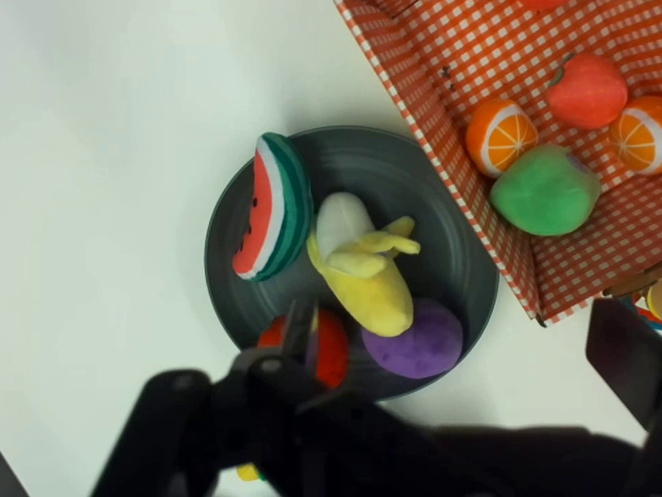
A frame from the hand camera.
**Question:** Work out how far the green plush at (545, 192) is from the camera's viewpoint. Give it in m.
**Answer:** About 0.344 m.

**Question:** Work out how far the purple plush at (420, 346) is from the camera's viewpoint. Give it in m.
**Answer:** About 0.409 m.

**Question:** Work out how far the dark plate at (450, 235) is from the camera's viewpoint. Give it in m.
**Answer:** About 0.434 m.

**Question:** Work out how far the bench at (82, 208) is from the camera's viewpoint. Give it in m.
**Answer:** About 0.485 m.

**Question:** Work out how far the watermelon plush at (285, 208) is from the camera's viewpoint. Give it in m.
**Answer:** About 0.377 m.

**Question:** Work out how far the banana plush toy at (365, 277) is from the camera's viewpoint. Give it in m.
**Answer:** About 0.360 m.

